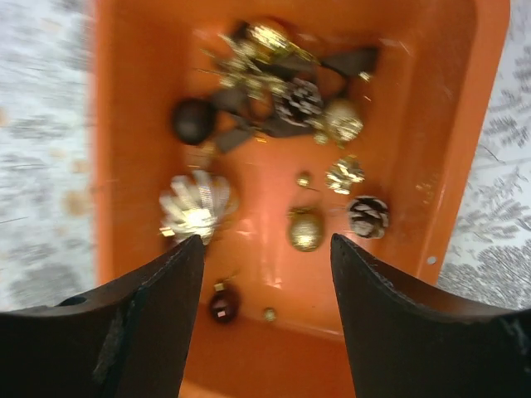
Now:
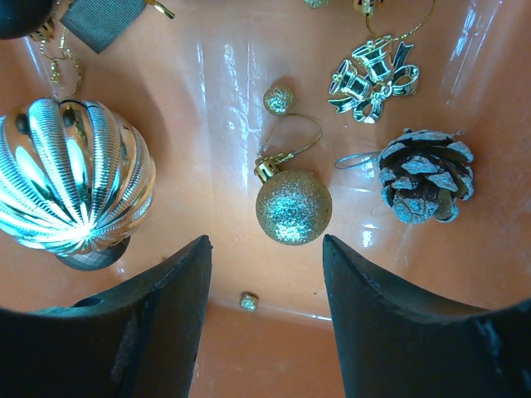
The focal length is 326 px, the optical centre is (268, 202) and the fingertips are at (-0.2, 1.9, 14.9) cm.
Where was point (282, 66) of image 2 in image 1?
[305, 167]
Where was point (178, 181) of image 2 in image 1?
[247, 220]
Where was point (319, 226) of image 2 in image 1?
[318, 240]
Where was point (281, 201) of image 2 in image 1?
[301, 226]
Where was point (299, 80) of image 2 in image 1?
[312, 173]
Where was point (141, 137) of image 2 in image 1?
[236, 192]
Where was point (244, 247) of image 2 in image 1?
[272, 268]
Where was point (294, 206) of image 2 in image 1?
[307, 228]
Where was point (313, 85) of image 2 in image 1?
[318, 176]
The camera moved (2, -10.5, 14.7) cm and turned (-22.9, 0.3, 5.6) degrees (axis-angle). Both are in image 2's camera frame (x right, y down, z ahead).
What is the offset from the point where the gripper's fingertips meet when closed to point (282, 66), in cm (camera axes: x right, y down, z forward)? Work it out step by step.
In image 1: (305, 167)
Lens distortion: small
With the camera's turn undone = (305, 167) rotated by (22.9, -0.3, -5.6) degrees = (297, 17)
Parallax in y = 17 - 66 = -49 px
Pixels from centre = 17 - 202 = -185 px
Depth = (focal length * move down - pixels from centre * move ahead) / parallax = (326 * (-10.5) - (-185) * 14.7) / (-49) = (-3423 - (-2719.5)) / (-49) = -703.5 / (-49) = 14.4 cm
Right of the camera = (x - centre x) * depth / focal length = (282 - 268) * 14.4 / 326 = 0.6 cm
Down from the camera = (y - centre y) * depth / focal length = (66 - 202) * 14.4 / 326 = -6.0 cm
Offset = (right, down, depth) - fingertips = (0.6, -6.0, 14.4) - (-0.2, 1.9, 14.9) = (0.8, -7.9, -0.5) cm
Would closing now pinch that exact spot? no
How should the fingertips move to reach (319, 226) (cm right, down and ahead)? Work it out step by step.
In image 1: (318, 240)
Lens distortion: small
With the camera's turn undone = (318, 240) rotated by (22.9, -0.3, -5.6) degrees = (315, 102)
Parallax in y = 102 - 226 = -124 px
Pixels from centre = 102 - 202 = -100 px
Depth = (focal length * move down - pixels from centre * move ahead) / parallax = (326 * (-10.5) - (-100) * 14.7) / (-124) = (-3423 - (-1470)) / (-124) = -1953 / (-124) = 15.8 cm
Right of the camera = (x - centre x) * depth / focal length = (319 - 268) * 15.8 / 326 = 2.5 cm
Down from the camera = (y - centre y) * depth / focal length = (226 - 202) * 15.8 / 326 = 1.2 cm
Offset = (right, down, depth) - fingertips = (2.5, 1.2, 15.8) - (-0.2, 1.9, 14.9) = (2.7, -0.7, 0.9) cm
Would closing now pinch that exact spot? maybe
